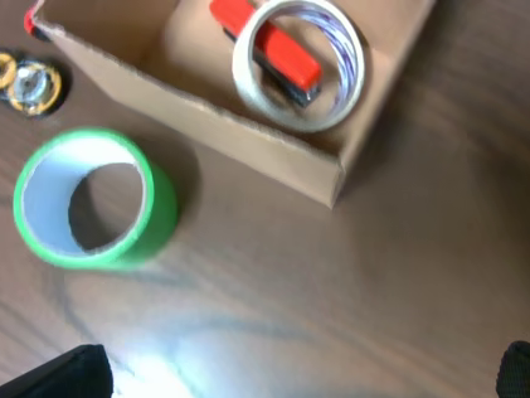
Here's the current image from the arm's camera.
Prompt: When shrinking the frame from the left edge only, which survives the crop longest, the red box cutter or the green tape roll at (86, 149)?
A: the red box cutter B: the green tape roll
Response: A

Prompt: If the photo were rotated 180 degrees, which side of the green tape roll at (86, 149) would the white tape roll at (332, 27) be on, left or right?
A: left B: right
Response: A

